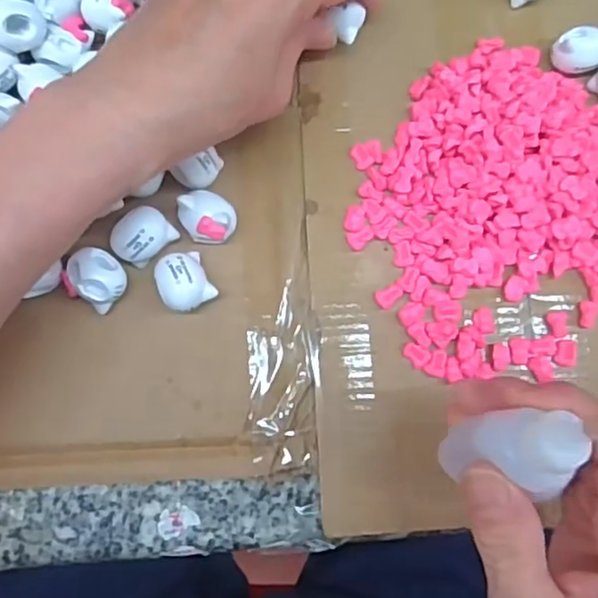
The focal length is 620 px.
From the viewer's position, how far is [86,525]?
274 mm

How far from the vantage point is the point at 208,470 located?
0.277m

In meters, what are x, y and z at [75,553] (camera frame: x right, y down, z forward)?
(-0.095, 0.108, 0.273)

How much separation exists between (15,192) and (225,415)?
127mm

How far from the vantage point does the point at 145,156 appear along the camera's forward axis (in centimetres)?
21.6

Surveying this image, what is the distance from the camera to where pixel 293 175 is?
28.8 cm

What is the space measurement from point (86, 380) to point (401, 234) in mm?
153

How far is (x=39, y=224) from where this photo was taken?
0.206 meters

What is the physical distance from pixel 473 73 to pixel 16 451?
10.48 inches

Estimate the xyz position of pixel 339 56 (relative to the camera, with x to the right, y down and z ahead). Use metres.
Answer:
(0.019, -0.118, 0.296)

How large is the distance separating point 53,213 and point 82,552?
151 millimetres

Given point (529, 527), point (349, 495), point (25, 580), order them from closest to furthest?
point (529, 527) < point (349, 495) < point (25, 580)

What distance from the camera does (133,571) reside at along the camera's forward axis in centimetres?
41.5

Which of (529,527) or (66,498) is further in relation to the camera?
(66,498)

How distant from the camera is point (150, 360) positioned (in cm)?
27.7

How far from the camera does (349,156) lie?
11.26 inches

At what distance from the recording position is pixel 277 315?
281 millimetres

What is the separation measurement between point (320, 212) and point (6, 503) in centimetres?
18.6

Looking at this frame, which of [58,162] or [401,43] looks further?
[401,43]

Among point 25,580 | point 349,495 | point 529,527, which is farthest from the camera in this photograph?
point 25,580

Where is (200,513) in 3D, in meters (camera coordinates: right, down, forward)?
(-0.042, 0.092, 0.275)

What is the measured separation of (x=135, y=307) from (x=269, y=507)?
0.105 m

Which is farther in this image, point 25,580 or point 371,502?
point 25,580
